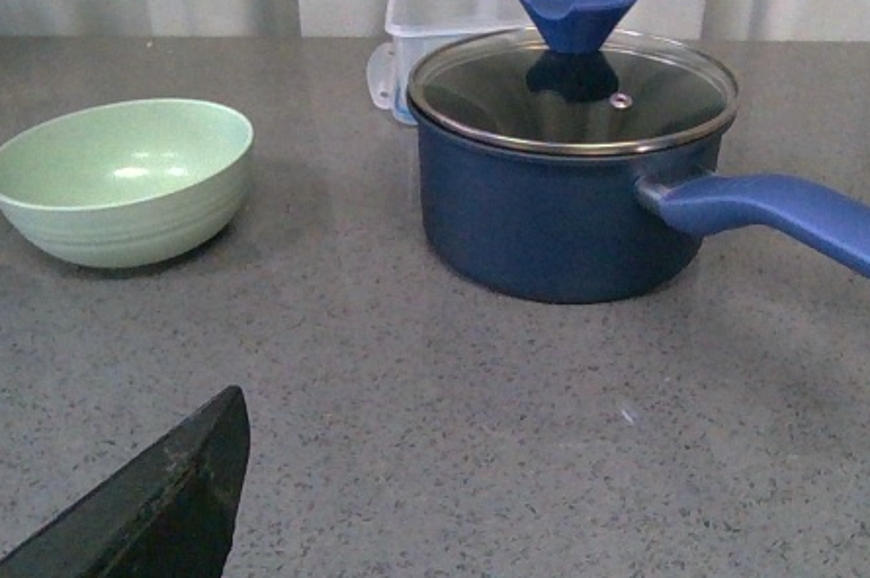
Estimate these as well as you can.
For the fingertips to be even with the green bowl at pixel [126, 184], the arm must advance 34.7 centimeters.
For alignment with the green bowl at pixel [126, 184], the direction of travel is left.
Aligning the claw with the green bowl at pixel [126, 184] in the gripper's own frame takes 23.0 centimeters left and 14.0 centimeters down.
